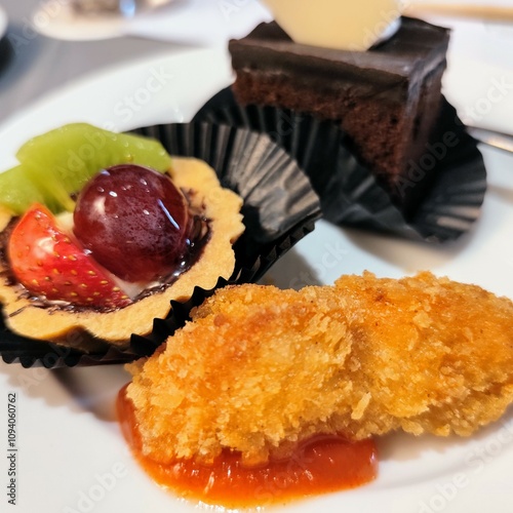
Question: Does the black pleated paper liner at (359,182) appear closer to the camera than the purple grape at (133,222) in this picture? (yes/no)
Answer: No.

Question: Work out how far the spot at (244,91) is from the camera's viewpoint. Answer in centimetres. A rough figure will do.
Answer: It's roughly 20 cm from the lens.

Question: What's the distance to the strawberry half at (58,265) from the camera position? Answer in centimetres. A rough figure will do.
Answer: The camera is 16 cm from the strawberry half at (58,265).

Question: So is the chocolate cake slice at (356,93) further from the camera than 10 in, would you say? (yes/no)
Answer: No.

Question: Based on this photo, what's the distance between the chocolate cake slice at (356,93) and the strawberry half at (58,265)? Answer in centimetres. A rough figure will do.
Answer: They're about 7 cm apart.

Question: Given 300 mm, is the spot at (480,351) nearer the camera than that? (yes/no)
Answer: Yes.

